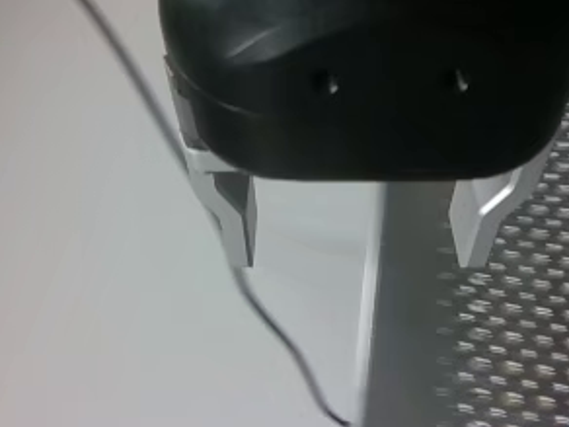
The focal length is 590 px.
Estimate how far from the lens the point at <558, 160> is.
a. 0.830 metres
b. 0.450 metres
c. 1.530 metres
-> b
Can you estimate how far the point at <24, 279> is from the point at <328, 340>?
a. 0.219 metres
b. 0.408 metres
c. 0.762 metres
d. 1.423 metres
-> a
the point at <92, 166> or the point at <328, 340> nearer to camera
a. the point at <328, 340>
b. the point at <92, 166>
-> a
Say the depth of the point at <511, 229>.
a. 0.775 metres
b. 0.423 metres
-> b
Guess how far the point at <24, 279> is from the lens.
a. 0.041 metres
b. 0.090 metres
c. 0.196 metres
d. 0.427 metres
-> d
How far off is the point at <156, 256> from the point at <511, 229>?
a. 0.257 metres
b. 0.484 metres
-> a
